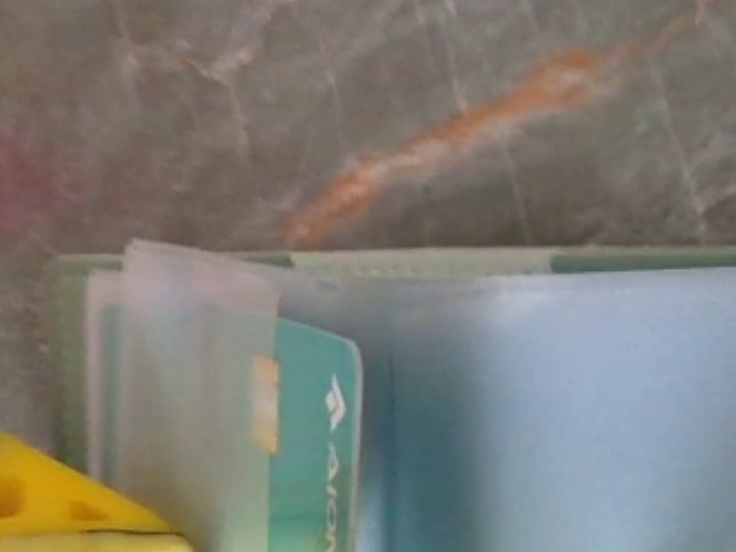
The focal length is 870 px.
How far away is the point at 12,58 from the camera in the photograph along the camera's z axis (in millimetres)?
181

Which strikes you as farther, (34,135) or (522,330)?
(34,135)

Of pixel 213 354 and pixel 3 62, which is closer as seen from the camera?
pixel 213 354

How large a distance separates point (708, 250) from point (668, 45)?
21 millimetres

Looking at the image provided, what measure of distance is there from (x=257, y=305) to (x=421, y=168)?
2.7 centimetres

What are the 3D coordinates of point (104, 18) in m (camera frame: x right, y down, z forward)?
(-0.047, -0.046, 0.157)

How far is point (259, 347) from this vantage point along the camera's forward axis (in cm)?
10.8

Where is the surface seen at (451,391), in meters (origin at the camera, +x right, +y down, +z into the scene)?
(0.010, 0.013, 0.099)

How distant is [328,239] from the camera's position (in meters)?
0.121

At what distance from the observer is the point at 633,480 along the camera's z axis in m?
0.084

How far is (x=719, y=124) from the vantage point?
0.282 feet

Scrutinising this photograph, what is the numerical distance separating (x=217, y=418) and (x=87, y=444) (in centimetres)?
5.1

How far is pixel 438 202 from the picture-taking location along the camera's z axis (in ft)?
0.355

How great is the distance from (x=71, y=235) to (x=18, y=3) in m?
0.051

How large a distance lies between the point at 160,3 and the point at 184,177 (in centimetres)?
2.9

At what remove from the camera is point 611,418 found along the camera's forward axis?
8.6cm

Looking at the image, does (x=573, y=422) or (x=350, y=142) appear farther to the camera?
(x=350, y=142)

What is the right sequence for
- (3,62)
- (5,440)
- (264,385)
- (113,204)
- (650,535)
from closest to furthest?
(650,535) → (264,385) → (5,440) → (113,204) → (3,62)

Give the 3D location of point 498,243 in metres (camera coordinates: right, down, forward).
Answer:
(0.015, -0.004, 0.102)

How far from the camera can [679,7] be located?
0.291 feet

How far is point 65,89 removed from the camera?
0.547 feet

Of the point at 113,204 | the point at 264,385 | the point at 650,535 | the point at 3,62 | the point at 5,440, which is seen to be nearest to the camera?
the point at 650,535

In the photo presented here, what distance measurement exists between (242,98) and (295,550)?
0.227 feet
